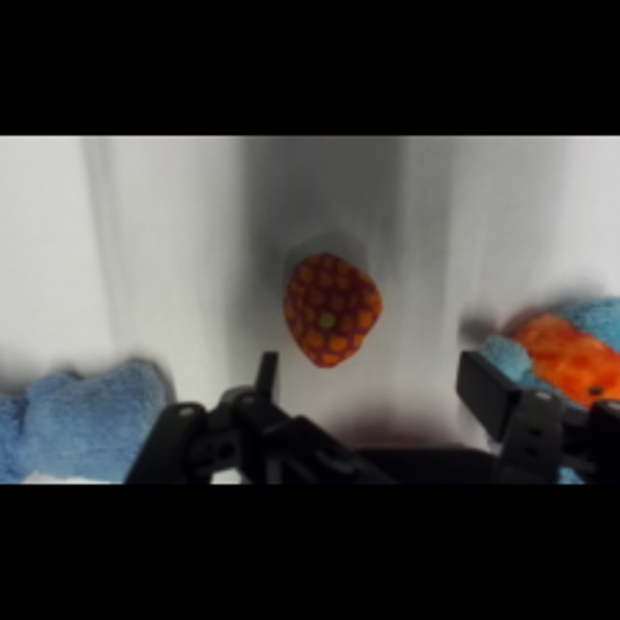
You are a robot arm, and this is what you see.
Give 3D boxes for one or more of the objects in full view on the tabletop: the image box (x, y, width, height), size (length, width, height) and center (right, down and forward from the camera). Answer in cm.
1. orange patterned toy: [285, 255, 97, 113], [6.3, 5.5, 5.3], [0.9, -0.3, 22.2] cm

